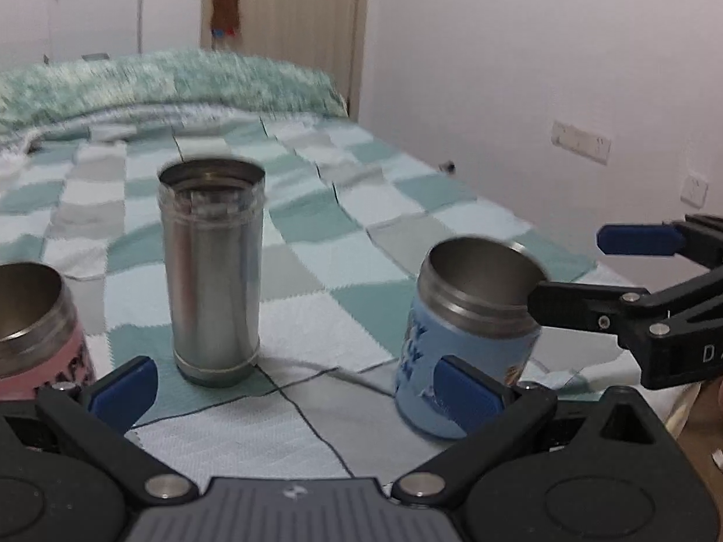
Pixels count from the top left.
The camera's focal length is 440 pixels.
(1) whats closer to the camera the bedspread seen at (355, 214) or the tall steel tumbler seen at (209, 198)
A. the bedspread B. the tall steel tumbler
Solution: B. the tall steel tumbler
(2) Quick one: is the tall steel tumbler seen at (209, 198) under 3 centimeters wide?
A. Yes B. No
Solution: B. No
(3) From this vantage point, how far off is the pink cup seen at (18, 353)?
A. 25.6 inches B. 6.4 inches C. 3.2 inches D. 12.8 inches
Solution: B. 6.4 inches
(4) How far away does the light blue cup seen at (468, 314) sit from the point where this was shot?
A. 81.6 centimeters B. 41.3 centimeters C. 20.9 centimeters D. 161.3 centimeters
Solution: C. 20.9 centimeters
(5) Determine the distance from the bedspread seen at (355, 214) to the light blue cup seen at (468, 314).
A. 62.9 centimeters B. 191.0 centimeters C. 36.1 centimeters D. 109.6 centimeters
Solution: C. 36.1 centimeters
